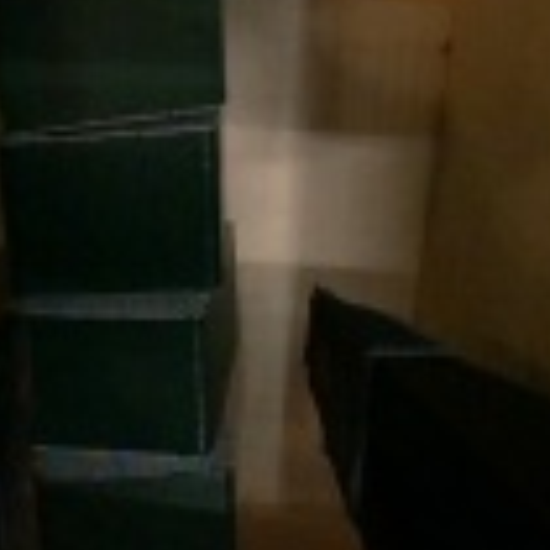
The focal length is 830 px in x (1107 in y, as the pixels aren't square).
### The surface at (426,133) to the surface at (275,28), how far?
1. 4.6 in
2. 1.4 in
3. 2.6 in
2

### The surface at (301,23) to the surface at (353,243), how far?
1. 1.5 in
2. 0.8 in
1

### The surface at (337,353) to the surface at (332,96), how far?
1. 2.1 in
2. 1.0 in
1

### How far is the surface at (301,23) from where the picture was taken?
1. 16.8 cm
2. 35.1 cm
1

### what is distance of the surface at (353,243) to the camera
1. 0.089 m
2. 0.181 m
2

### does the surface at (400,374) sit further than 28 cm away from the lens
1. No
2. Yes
1

